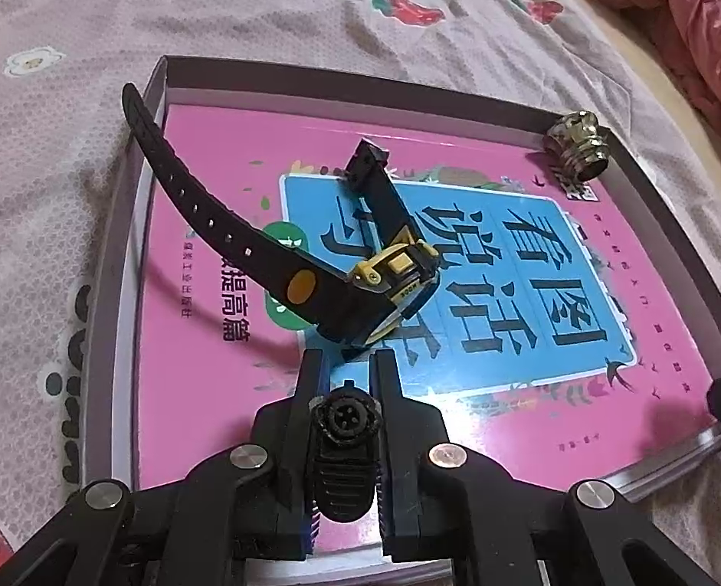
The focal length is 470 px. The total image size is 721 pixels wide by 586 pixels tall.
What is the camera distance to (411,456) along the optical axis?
0.261ft

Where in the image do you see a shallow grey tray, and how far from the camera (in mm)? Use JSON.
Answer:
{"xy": [116, 253], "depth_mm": 144}

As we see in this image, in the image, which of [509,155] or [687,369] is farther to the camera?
[509,155]

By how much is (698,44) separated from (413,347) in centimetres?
78.5

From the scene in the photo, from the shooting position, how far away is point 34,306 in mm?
142

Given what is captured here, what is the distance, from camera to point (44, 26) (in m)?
0.216

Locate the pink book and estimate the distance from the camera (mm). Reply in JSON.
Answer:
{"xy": [522, 407], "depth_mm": 180}

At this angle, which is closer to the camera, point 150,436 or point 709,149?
point 150,436

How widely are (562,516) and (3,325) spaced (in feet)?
0.571

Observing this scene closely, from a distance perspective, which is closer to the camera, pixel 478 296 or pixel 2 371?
pixel 2 371

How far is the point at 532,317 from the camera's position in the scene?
0.210 meters

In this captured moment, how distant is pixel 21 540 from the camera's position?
10.1 centimetres

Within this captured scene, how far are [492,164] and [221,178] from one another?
0.532 feet

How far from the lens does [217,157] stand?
208 millimetres

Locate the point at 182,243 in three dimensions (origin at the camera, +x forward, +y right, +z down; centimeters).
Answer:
(17.7, -7.0, -1.9)

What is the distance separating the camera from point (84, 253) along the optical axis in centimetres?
16.1

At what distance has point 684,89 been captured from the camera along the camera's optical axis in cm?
61.1

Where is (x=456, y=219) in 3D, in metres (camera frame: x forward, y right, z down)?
(0.232, 0.048, -0.036)

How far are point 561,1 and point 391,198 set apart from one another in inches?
19.19
